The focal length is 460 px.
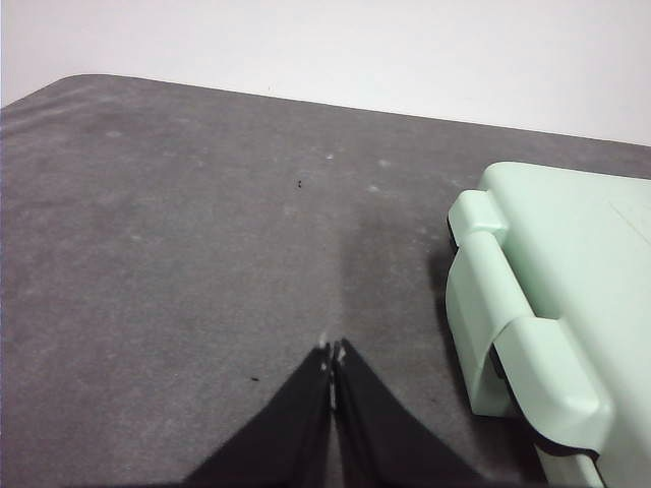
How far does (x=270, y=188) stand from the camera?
442 millimetres

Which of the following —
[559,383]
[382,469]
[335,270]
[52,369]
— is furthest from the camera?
[335,270]

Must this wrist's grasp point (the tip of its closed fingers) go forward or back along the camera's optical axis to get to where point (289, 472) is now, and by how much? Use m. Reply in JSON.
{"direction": "back", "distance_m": 0.054}

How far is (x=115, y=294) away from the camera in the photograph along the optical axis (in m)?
0.296

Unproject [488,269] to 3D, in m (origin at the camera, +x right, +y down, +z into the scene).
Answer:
(0.082, 0.013, 0.243)

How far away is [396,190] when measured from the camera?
0.474 meters

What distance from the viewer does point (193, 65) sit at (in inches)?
26.12

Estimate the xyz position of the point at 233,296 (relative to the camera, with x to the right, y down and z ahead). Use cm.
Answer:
(-6.7, 3.5, 30.8)

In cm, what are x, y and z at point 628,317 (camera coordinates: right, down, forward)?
(12.5, 3.1, 19.7)

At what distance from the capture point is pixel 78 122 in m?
0.513

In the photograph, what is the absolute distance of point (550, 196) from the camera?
293 millimetres

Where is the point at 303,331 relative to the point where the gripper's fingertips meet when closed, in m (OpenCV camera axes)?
(-0.020, 0.025, 0.166)

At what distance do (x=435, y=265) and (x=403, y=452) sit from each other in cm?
30.5

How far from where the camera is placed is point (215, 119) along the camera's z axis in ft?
1.898

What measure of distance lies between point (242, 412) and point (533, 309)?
0.503 ft

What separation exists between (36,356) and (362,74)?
0.556 metres

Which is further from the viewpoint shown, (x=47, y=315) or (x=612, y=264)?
(x=47, y=315)

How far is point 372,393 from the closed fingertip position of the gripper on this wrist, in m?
0.034

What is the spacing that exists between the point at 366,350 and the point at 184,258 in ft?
0.486

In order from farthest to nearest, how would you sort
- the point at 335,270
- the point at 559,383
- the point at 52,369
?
the point at 335,270 > the point at 52,369 > the point at 559,383

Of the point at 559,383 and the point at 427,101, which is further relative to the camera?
the point at 427,101

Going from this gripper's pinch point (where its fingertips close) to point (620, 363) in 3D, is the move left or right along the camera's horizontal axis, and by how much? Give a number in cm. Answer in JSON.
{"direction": "right", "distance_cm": 10.7}

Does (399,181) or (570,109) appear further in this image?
(570,109)

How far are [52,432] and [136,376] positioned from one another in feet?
0.145

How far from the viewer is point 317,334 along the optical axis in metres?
0.289

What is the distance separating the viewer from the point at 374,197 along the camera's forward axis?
455mm

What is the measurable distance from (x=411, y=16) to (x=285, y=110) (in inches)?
8.25
